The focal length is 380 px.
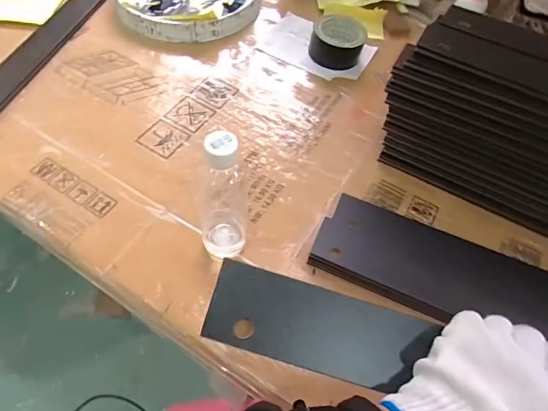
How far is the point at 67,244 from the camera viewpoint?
1.553ft

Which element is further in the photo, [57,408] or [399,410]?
[57,408]

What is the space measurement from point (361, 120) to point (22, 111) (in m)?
0.55

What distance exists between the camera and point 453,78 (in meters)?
0.50

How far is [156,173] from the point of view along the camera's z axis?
54.7 cm

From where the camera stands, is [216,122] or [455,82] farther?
[216,122]

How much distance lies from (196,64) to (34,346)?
3.270 ft

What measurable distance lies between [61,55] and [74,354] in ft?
2.91

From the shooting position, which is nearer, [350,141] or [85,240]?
[85,240]

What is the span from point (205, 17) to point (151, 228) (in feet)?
1.39

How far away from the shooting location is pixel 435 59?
1.624 feet

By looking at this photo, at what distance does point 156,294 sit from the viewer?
0.45 m

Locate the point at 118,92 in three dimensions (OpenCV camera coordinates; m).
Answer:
(-0.262, -0.190, 0.622)

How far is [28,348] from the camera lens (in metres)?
1.11

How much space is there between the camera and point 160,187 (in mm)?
532

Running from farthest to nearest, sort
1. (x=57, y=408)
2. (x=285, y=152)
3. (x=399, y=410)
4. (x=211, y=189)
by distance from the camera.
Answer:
(x=57, y=408)
(x=285, y=152)
(x=211, y=189)
(x=399, y=410)

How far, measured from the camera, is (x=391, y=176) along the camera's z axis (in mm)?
599

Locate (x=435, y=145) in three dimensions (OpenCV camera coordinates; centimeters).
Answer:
(23.3, -8.7, 57.4)

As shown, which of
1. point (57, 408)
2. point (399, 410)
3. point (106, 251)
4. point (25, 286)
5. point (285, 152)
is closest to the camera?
point (399, 410)

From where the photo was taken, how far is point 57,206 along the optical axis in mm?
495

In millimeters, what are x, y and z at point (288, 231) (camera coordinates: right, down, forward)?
(19, 36, 521)

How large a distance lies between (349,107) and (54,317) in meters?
1.08

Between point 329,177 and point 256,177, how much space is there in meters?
0.11
